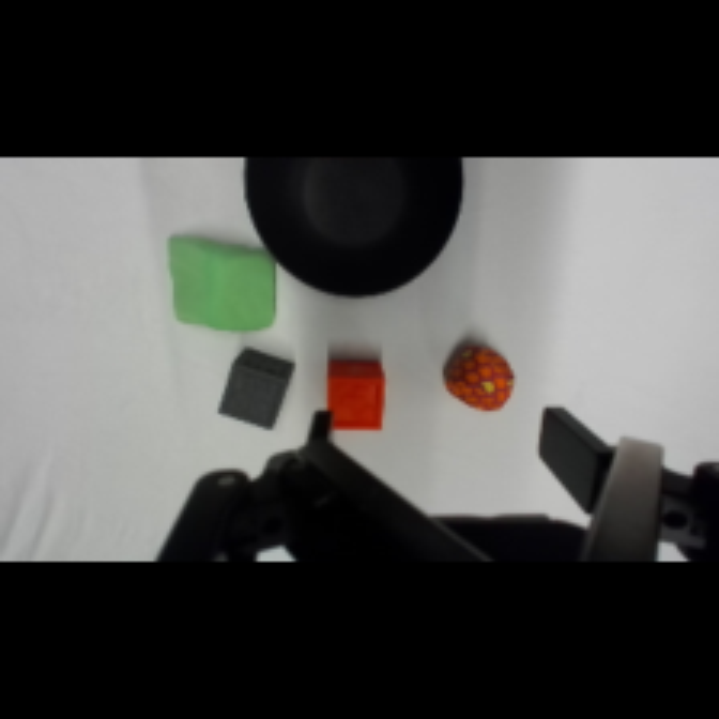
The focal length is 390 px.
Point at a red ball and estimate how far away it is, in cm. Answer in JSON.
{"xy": [479, 373], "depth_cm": 36.9}
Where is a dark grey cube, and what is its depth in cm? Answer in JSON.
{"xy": [258, 386], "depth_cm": 37.4}
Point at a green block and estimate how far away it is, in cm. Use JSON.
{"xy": [223, 280], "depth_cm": 34.7}
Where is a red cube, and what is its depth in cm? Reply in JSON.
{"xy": [357, 393], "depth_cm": 38.0}
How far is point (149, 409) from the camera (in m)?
0.428
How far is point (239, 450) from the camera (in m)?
0.448
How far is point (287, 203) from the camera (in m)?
0.357
